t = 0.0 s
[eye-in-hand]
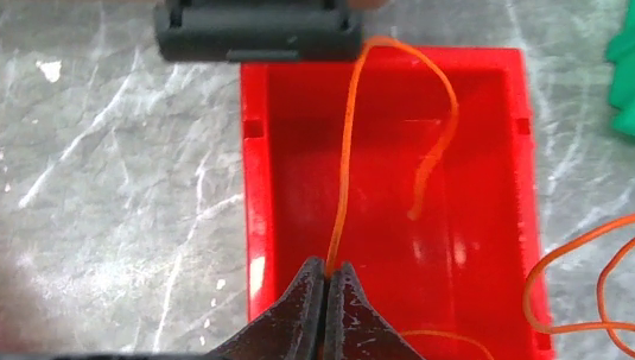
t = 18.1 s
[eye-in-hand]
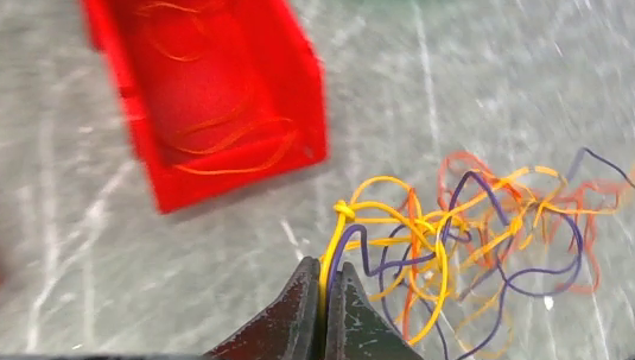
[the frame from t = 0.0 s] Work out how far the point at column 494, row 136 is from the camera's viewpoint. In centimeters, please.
I'd estimate 23 cm.
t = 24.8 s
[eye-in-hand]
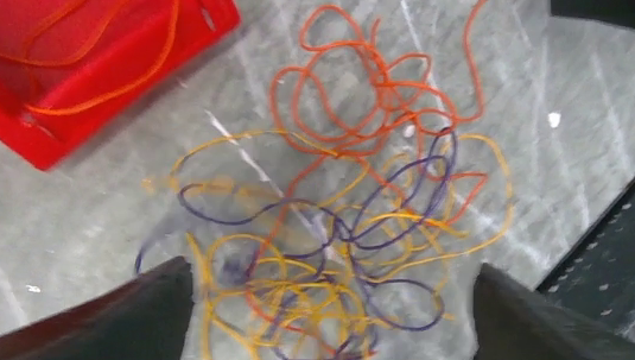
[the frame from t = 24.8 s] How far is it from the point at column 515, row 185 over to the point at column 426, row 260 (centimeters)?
About 8 cm.
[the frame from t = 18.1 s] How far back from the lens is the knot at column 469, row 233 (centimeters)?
It's roughly 40 cm from the lens.
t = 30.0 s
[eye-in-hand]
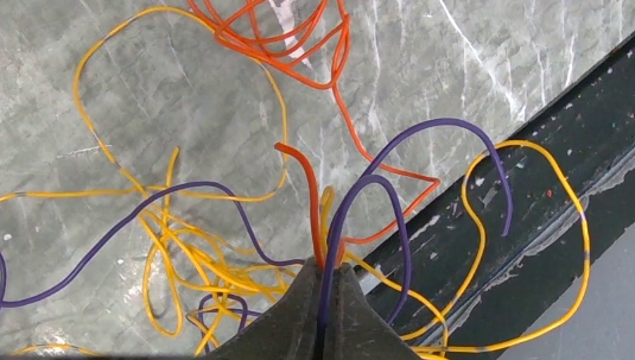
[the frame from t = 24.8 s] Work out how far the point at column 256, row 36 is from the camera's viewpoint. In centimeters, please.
Somewhere near 30 cm.
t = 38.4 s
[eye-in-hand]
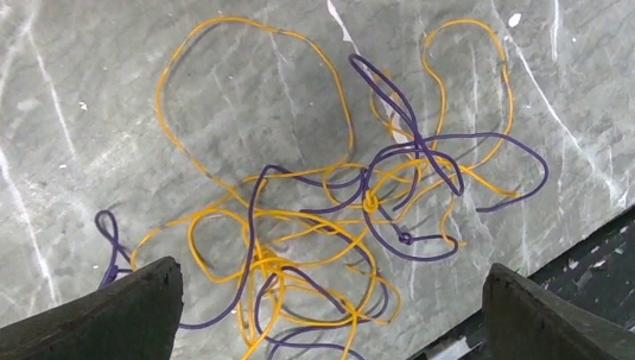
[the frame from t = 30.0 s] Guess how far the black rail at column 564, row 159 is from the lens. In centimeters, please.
It's roughly 33 cm from the lens.
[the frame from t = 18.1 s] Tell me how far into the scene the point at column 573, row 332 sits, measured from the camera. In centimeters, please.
I'd say 39 cm.
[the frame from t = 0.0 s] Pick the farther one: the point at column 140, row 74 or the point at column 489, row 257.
The point at column 140, row 74, by depth.
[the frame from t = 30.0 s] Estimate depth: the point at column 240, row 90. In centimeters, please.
Depth: 24 cm.
